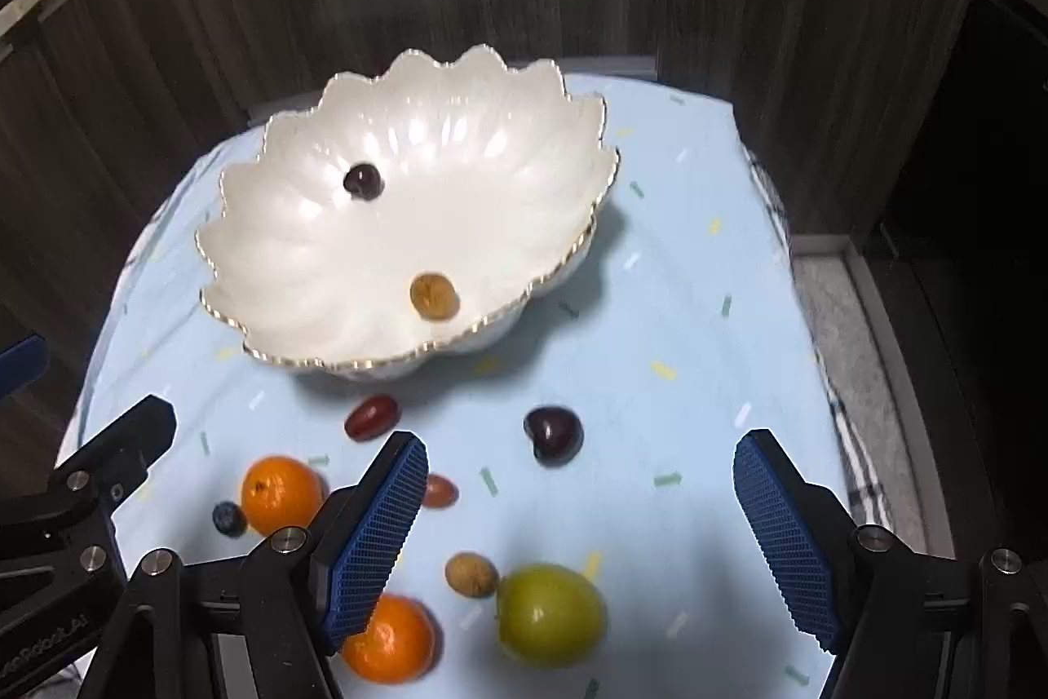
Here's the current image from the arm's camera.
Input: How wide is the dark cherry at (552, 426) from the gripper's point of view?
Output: About 1.0 inches
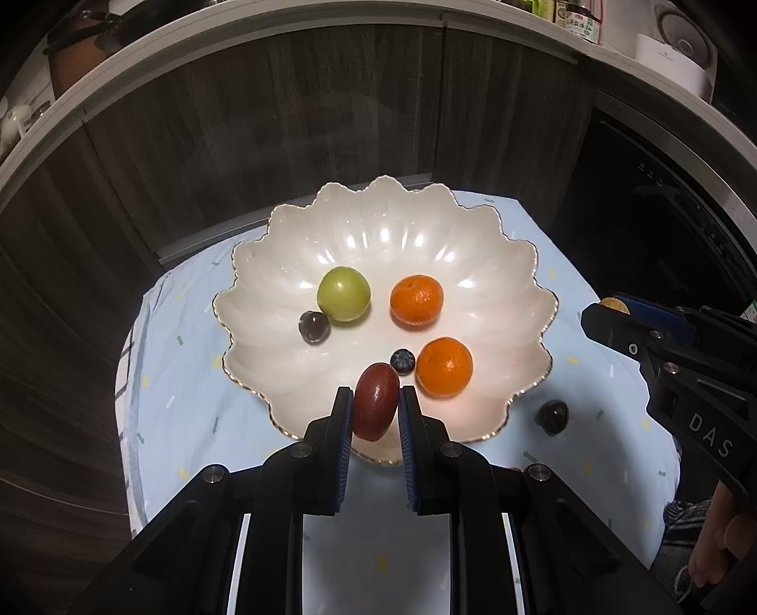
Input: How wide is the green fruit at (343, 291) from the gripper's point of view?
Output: About 1.8 inches
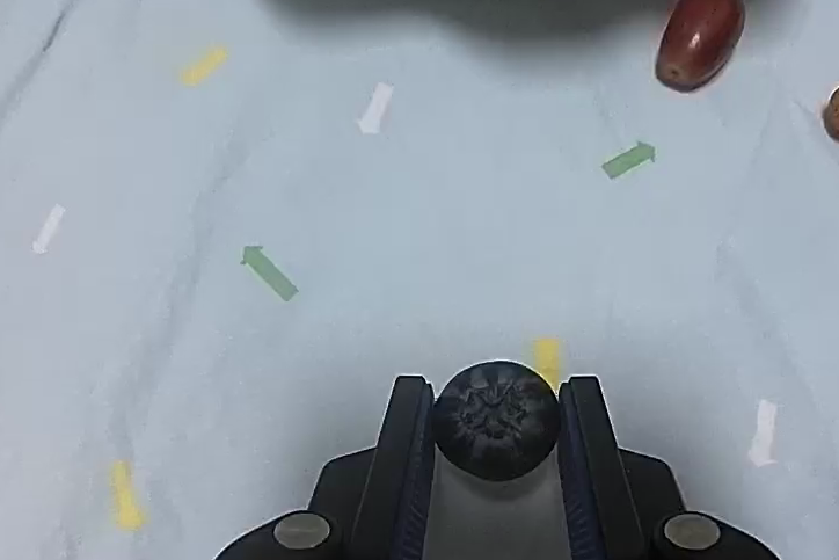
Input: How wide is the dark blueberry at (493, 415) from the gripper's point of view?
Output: About 0.8 inches
